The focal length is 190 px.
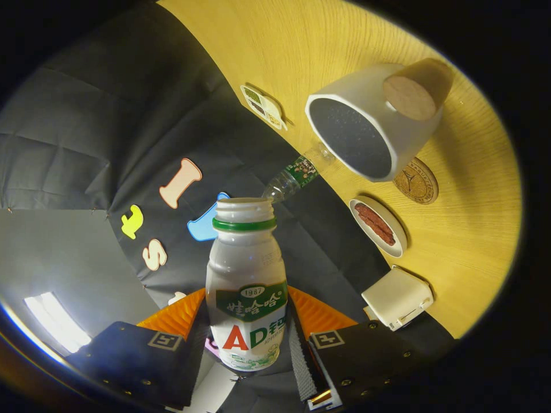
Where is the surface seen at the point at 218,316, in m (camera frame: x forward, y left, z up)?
(0.093, 0.032, -0.077)

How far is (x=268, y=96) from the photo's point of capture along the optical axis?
35.7 cm

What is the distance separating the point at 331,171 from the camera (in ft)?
1.407

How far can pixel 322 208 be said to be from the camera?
66.6 centimetres

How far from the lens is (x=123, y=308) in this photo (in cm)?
83.8

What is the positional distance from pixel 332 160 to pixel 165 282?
102.3cm

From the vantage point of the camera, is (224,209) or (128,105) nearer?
(224,209)

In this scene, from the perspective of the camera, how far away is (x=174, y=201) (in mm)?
818

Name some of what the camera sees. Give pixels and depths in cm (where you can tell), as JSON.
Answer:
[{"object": "cup", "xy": [374, 123]}, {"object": "bottle", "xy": [247, 287], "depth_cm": 9.2}]

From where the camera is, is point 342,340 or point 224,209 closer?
point 342,340

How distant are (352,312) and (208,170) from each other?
943 mm

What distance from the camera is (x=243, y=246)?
0.097m

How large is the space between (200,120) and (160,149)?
10.51 inches

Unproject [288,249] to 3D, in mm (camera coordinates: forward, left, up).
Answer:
(688, -51, -182)

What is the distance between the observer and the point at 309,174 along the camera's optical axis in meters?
0.370

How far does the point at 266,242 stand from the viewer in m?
0.103

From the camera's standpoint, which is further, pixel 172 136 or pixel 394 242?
pixel 172 136

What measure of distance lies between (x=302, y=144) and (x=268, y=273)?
44.1 centimetres
